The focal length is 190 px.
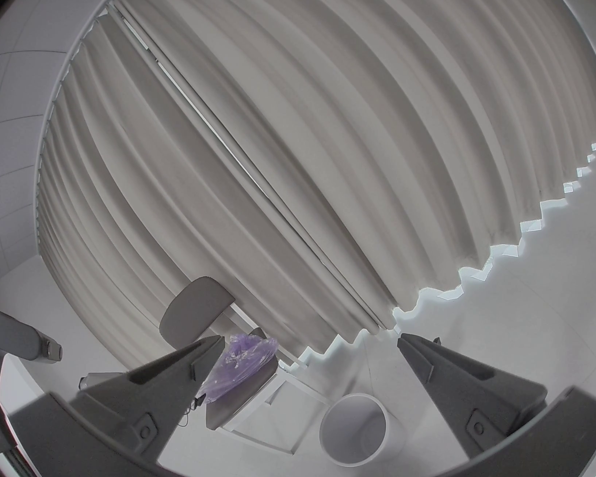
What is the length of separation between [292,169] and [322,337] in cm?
89.2

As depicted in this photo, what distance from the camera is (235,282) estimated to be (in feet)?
3.17

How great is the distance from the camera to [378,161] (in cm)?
59.9

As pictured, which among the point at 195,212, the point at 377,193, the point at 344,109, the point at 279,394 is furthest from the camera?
the point at 279,394

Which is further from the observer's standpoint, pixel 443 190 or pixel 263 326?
pixel 263 326

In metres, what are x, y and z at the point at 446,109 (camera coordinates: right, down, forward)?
(0.534, -0.478, 0.488)

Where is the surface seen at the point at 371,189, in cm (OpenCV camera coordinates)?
(27.5, -18.7, 66.9)

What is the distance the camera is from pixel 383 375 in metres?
0.66

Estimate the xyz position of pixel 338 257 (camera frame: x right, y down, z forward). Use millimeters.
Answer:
(158, 72, 722)

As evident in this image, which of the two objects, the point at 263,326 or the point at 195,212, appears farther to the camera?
the point at 263,326

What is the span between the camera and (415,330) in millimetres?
733

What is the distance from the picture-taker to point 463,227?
2.018 feet

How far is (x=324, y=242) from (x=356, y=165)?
30.9cm

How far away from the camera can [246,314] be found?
893mm

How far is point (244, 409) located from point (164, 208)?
3.182ft

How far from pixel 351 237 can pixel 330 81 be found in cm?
58.7

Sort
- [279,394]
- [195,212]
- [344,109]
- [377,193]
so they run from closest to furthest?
[344,109] < [377,193] < [195,212] < [279,394]

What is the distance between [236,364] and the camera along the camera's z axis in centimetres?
63.5

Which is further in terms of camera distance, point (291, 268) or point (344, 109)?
point (291, 268)

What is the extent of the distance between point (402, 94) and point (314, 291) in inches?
33.76

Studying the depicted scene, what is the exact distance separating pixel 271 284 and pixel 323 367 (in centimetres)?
56.7

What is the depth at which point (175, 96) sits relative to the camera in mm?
563

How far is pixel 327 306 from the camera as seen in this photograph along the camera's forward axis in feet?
2.86
